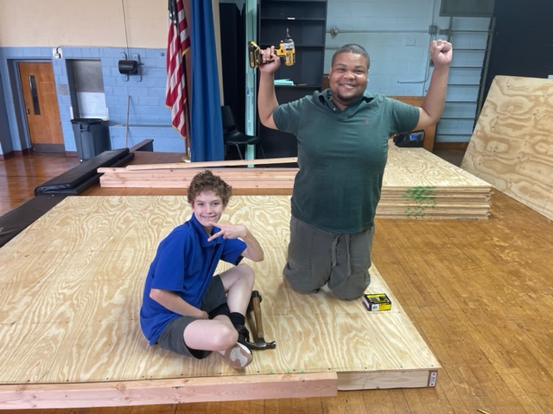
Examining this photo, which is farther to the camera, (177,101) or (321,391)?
(177,101)

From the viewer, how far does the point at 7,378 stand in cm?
174

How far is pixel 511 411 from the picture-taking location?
181 centimetres

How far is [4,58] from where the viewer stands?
285 inches

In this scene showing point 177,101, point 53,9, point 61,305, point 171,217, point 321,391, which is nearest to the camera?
point 321,391

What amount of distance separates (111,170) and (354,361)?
3.64m

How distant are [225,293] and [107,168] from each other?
311cm

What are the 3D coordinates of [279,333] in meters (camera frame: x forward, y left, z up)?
(2.07, -0.02, -0.65)

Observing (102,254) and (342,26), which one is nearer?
(102,254)

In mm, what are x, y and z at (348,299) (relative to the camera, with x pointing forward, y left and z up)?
(2361, -424, -546)

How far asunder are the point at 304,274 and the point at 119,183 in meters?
2.98

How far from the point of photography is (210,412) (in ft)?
5.83

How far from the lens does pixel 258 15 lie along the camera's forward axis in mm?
6062

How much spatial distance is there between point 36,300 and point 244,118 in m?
5.81

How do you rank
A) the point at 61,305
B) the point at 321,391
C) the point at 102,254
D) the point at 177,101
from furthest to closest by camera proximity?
the point at 177,101 > the point at 102,254 > the point at 61,305 > the point at 321,391

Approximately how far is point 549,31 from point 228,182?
5.04m

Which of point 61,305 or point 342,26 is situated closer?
point 61,305

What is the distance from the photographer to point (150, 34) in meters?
6.88

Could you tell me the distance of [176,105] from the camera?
4617 millimetres

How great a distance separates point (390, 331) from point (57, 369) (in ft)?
5.28

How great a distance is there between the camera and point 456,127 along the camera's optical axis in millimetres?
7730

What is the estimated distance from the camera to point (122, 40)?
6.95 metres

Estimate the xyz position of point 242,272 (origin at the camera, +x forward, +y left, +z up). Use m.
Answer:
(2.11, 0.18, -0.34)
